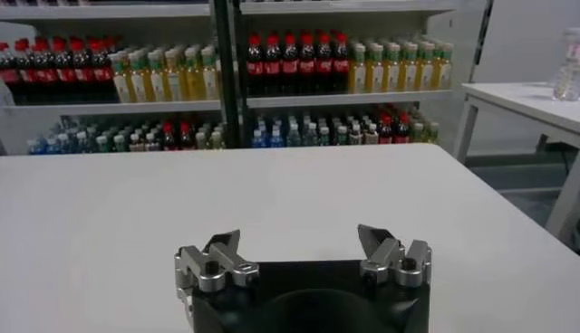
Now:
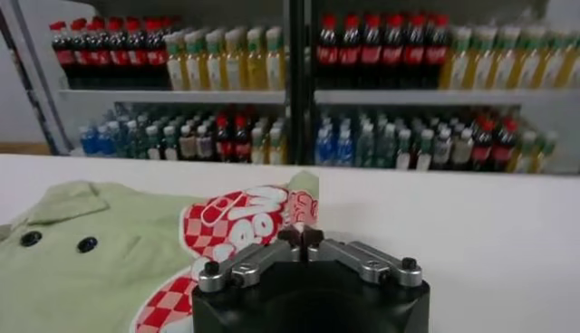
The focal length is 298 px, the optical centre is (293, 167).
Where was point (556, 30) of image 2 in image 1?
[425, 45]
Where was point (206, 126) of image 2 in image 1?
[153, 133]
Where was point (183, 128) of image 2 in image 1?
[132, 136]
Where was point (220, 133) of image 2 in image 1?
[167, 138]
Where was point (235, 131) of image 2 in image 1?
[180, 136]
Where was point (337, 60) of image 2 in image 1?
[263, 71]
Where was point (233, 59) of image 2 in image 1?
[174, 73]
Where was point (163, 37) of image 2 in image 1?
[108, 56]
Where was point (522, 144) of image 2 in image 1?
[414, 133]
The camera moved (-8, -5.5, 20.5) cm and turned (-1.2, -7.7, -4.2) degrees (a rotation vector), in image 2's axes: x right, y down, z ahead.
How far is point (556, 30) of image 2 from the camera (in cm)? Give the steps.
Match in image 1: (425, 45)
Lens distortion: small
Without the rotation = (425, 45) rotated by (1.2, 7.7, 4.2) degrees = (488, 40)
Parallax in x = 488 - 556 = -68 px
Pixels from centre = 488 - 293 = 195 px
Depth = (focal length * move right - pixels from centre * move ahead) / parallax = (298 * (-8) - 195 * 20.5) / (-68) = (-2384 - 3997.5) / (-68) = -6381.5 / (-68) = 93.8 cm
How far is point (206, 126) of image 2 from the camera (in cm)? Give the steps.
Match in image 1: (153, 133)
Lens distortion: small
Without the rotation = (153, 133) rotated by (1.2, 7.7, 4.2) degrees = (202, 120)
Parallax in y = 120 - 126 = -6 px, too small to triangulate
Estimated depth ≈ 119.9 cm
